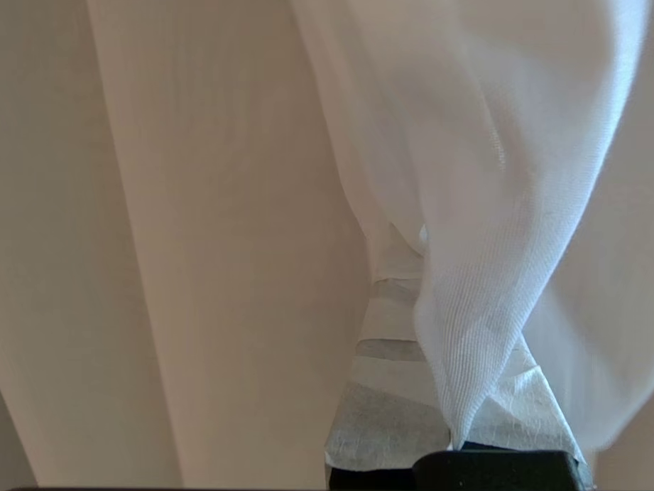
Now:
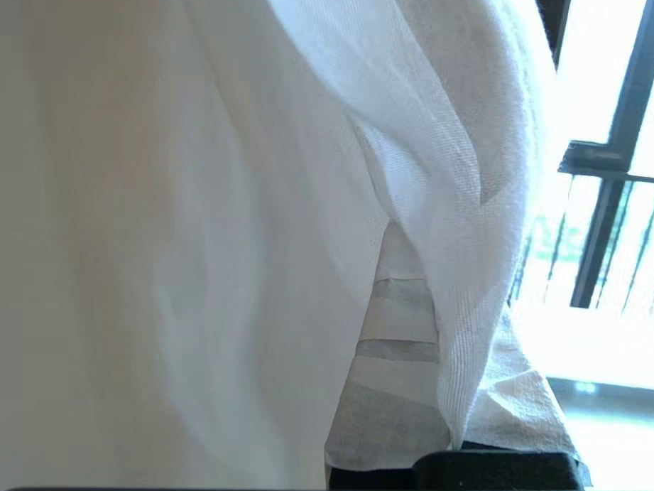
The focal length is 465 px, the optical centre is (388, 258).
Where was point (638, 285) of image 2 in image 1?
out of view
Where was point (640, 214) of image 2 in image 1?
out of view
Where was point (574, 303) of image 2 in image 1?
out of view
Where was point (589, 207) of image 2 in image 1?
out of view
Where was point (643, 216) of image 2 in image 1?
out of view
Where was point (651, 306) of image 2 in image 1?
out of view
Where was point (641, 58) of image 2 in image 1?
out of view
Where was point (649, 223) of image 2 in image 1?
out of view
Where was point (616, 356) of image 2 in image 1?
out of view
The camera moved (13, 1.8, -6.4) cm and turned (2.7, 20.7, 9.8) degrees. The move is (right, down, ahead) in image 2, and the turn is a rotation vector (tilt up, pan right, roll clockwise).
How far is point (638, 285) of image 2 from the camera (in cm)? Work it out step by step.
Match in image 1: out of view, so can't triangulate
Estimated depth ~ 193.0 cm
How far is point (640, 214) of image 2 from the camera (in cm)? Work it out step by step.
Match in image 1: out of view, so can't triangulate
Estimated depth ~ 182.1 cm
